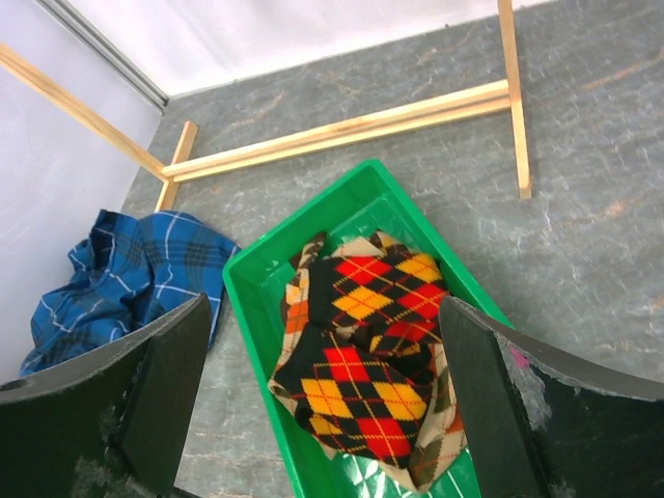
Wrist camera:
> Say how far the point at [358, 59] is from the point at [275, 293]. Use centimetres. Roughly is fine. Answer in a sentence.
My estimate is 42 cm.
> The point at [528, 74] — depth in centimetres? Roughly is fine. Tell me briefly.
Estimated at 52 cm.
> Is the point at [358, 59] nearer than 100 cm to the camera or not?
Yes
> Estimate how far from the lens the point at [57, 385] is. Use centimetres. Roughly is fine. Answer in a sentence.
Its depth is about 7 cm.
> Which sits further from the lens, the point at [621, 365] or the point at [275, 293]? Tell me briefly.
Farther: the point at [275, 293]
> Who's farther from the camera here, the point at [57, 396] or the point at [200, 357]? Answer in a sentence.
It would be the point at [200, 357].
